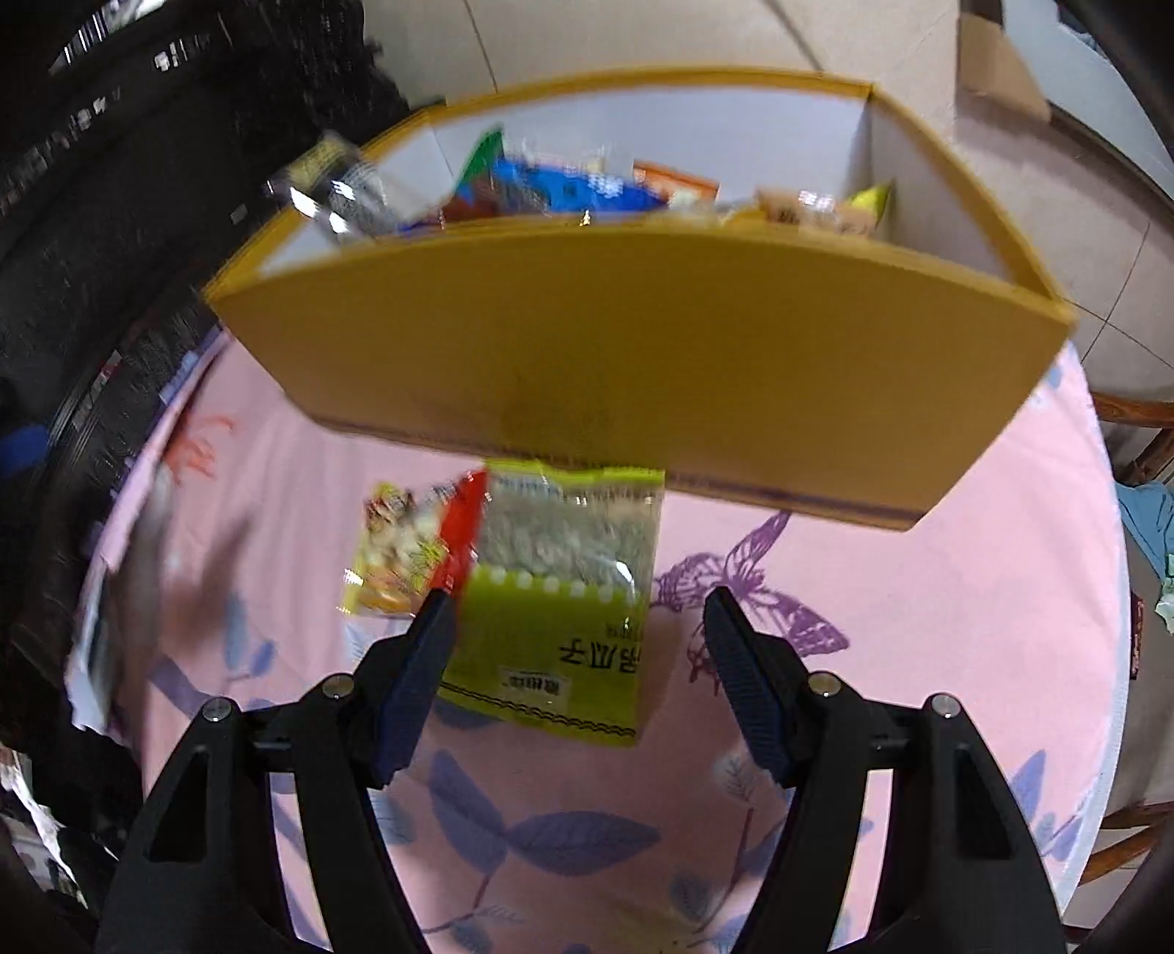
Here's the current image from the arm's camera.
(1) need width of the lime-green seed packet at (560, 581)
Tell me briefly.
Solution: Around 66 mm across.
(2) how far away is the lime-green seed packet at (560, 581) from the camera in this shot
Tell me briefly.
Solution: Around 158 mm.
